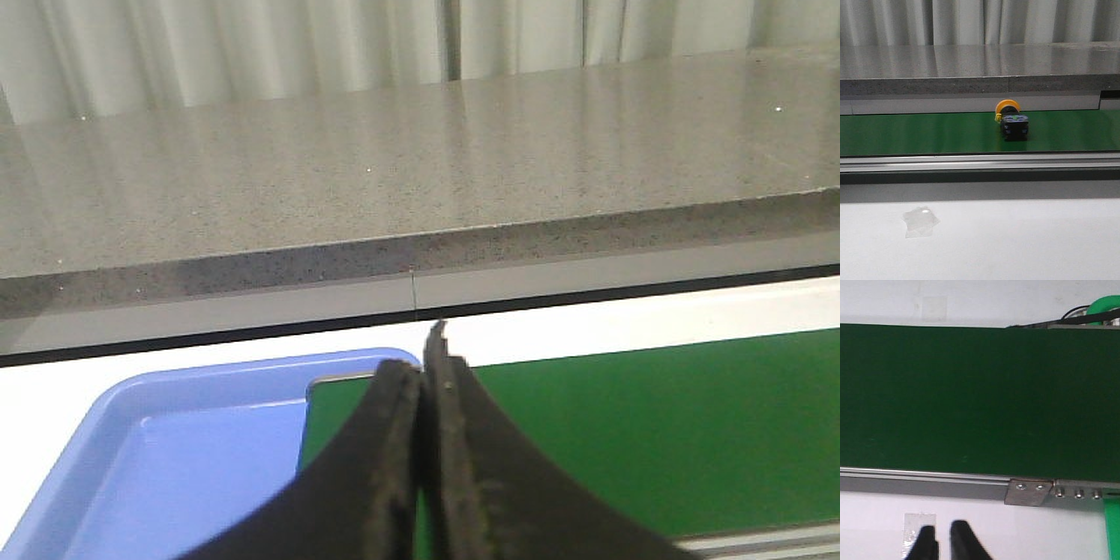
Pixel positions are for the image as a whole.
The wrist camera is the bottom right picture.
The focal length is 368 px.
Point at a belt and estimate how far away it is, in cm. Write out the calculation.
Pixel: (929, 393)
Edges: (925, 327), (931, 495)
Span in pixels = √((931 - 925)² + (495 - 327)²) = 168 px
Physical span ≈ 16.2 cm
Distance from the camera = focal length · physical span / span in pixels = 368 · 16.2 / 168 = 35.5 cm
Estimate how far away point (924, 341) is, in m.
0.349
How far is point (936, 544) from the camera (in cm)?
9.6
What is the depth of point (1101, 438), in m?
0.302
